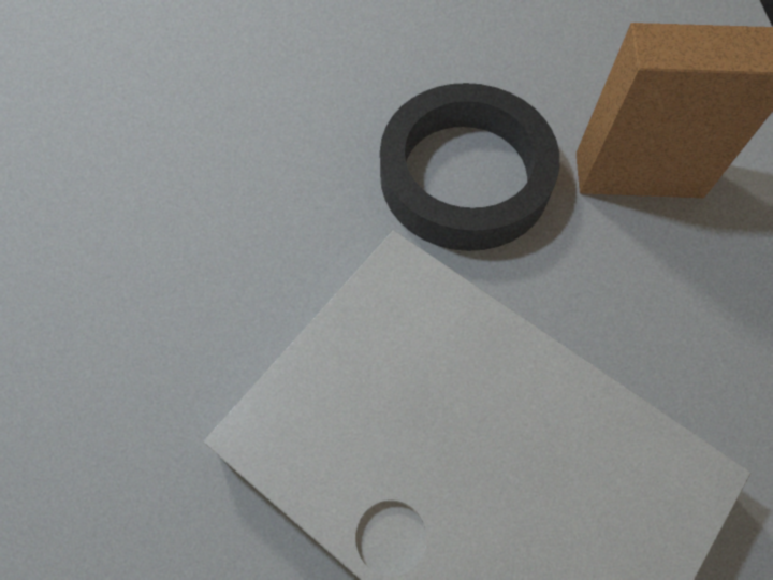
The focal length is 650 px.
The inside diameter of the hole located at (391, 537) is 1.2 inches.
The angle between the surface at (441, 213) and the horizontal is 0°.
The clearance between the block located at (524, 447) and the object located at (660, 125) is 4.1 inches.
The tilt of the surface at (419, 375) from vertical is 90°.
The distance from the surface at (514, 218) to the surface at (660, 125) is 3.4 inches.
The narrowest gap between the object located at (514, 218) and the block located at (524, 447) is 0.8 inches.
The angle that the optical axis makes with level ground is 65°.
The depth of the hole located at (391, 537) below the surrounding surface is 0.2 inches.
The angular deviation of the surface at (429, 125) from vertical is 0°.
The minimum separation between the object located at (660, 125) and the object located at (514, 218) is 0.7 inches.
